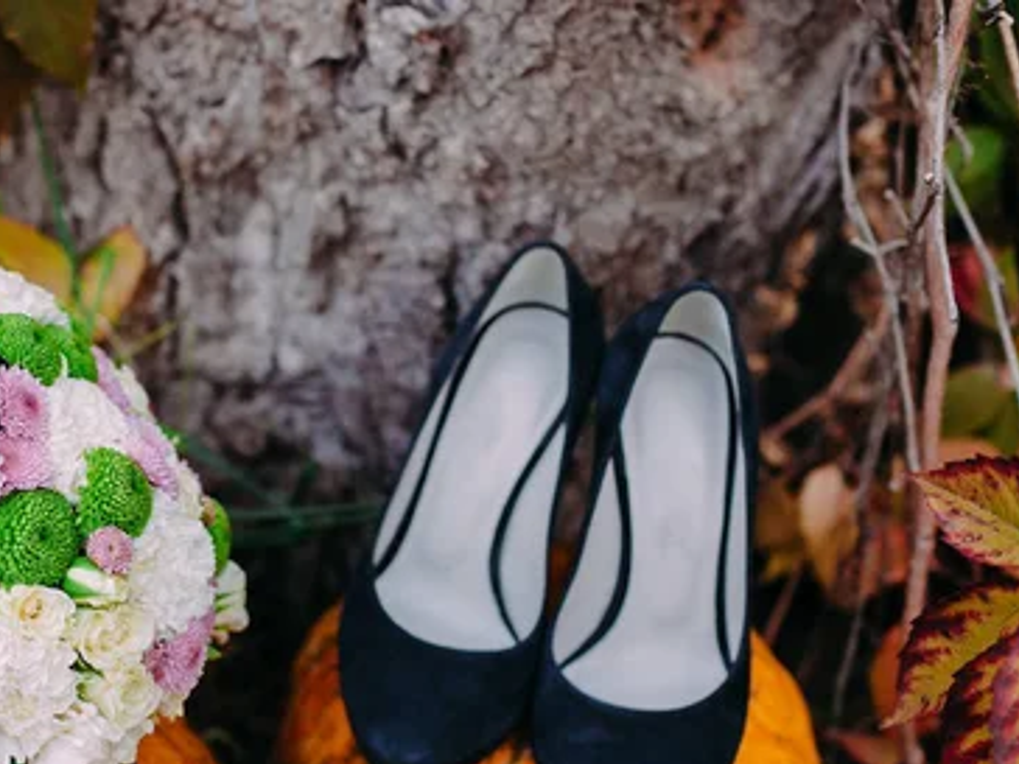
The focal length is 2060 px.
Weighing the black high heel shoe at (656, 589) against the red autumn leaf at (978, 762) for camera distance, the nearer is the red autumn leaf.
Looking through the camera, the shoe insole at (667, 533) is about 35.2 in away.
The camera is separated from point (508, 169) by 36.0 in.
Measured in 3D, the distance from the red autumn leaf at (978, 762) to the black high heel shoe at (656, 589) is 7.0 in.
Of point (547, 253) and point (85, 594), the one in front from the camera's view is point (85, 594).
